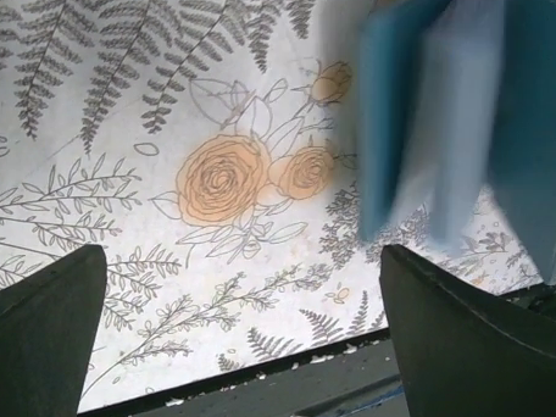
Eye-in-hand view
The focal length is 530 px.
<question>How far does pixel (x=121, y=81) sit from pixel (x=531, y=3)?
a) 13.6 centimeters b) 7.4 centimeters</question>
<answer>a)</answer>
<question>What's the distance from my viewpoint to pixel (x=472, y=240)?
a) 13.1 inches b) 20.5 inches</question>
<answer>a)</answer>
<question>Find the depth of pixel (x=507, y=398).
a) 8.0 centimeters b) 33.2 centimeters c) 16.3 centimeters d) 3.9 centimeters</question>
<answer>a)</answer>
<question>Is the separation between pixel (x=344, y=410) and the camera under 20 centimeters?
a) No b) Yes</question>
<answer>a)</answer>
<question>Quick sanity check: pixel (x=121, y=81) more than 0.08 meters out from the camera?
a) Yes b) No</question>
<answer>a)</answer>
